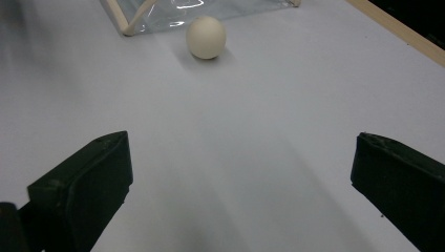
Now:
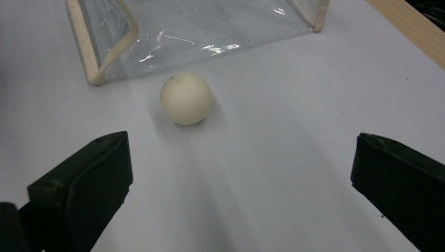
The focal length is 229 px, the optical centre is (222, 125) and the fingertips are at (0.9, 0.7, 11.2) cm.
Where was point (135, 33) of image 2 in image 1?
out of view
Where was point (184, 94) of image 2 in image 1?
[208, 28]
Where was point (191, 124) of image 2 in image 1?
[209, 58]
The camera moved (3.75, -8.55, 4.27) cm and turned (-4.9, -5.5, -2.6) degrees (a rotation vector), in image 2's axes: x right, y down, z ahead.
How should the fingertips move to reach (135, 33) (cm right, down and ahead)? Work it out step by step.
Match in image 1: out of view, so can't triangulate
Depth by eye ≈ 17.0 cm
Right of the camera = (x - centre x) · depth / focal length = (135 - 222) · 17.0 / 229 = -6.5 cm
Down from the camera = (y - centre y) · depth / focal length = (33 - 125) · 17.0 / 229 = -6.8 cm
Offset = (right, down, depth) - fingertips = (-6.5, -6.8, 17.0) - (0.9, 0.7, 11.2) = (-7.4, -7.5, 5.8) cm
Between the fingers? no
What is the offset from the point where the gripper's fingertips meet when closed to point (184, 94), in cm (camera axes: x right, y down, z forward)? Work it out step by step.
Match in image 1: (208, 28)
Lens distortion: small
With the camera's turn undone = (208, 28) rotated by (4.9, 5.5, 2.6) degrees = (235, 4)
Parallax in y = 4 - 94 = -90 px
Pixels from centre = 4 - 125 = -121 px
Depth = (focal length · move down - pixels from centre · move ahead) / parallax = (229 · (-8.55) - (-121) · 4.27) / (-90) = (-1957.95 - (-516.67)) / (-90) = -1441.28 / (-90) = 16.0 cm
Right of the camera = (x - centre x) · depth / focal length = (184 - 222) · 16.0 / 229 = -2.7 cm
Down from the camera = (y - centre y) · depth / focal length = (94 - 125) · 16.0 / 229 = -2.2 cm
Offset = (right, down, depth) - fingertips = (-2.7, -2.2, 16.0) - (0.9, 0.7, 11.2) = (-3.6, -2.9, 4.8) cm
Between the fingers? no
